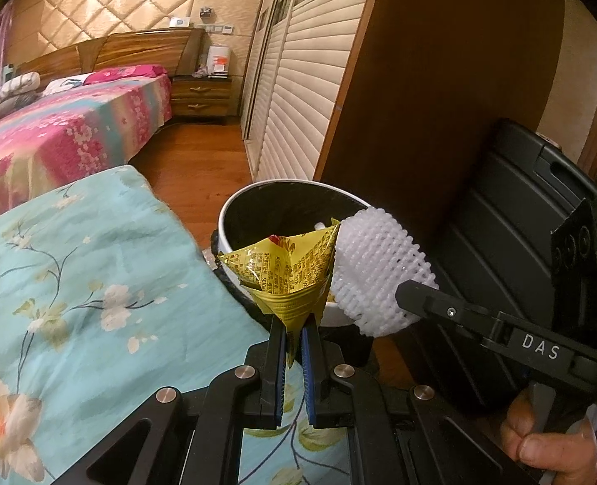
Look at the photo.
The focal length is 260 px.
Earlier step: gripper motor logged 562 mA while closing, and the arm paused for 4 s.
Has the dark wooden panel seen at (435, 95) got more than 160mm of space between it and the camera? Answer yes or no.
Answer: Yes.
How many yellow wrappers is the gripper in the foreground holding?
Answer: It is holding one yellow wrapper.
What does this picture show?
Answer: A gripper holds a crumpled yellow wrapper near a bin in a bedroom, with white bumpy netting held beside it.
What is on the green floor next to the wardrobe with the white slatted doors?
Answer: The floor is reddish-brown, not green.
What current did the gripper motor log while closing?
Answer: 562 mA
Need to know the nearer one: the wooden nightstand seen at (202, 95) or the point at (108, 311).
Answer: The point at (108, 311).
